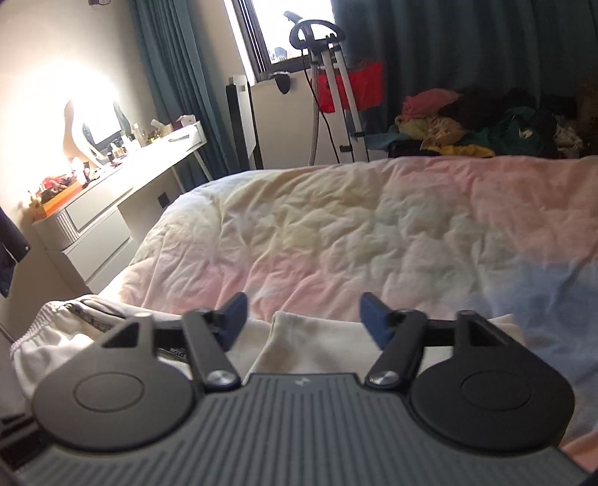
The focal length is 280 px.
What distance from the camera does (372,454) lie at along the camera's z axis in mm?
36

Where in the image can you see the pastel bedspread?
(355,232)

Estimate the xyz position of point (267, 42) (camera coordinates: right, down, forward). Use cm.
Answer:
(-24.7, -125.6, 150.7)

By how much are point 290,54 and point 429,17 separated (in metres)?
0.905

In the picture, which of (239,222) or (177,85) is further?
(177,85)

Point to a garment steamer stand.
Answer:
[336,86]

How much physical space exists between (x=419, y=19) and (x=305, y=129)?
96.4cm

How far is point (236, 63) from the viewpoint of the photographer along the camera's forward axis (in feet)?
5.056

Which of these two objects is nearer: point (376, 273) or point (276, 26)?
point (376, 273)

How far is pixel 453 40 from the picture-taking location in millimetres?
1033

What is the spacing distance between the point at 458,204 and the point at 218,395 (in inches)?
17.68

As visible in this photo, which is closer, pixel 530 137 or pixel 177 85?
pixel 530 137

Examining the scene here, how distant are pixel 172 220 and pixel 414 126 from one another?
107.5 cm

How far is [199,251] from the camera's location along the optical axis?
45.8 cm

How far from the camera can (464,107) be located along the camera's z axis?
3.248 ft

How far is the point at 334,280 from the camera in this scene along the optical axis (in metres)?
0.357

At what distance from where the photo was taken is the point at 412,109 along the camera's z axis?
3.791ft

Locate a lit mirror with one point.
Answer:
(101, 122)

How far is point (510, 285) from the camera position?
26.6cm

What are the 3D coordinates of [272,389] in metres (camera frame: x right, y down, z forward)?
(-0.007, 0.034, 0.054)
